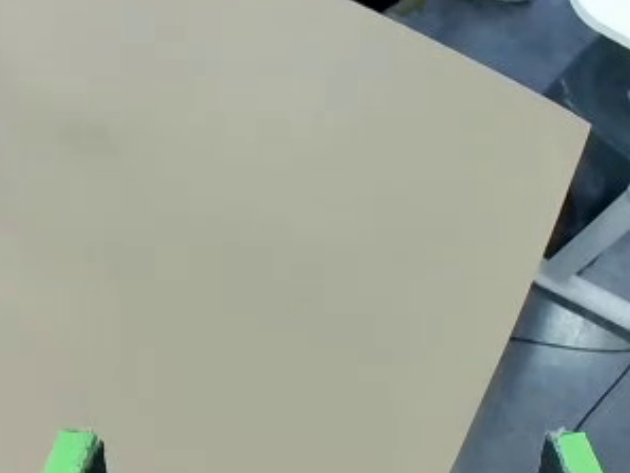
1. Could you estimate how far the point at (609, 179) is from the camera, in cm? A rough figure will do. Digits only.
138
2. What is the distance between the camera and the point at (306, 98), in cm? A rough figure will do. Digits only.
72
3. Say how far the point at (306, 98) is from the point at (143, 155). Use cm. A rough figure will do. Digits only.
16
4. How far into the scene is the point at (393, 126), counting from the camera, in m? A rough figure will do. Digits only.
0.72
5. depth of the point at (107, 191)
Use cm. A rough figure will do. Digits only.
67
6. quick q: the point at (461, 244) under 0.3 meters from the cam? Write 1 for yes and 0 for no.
0
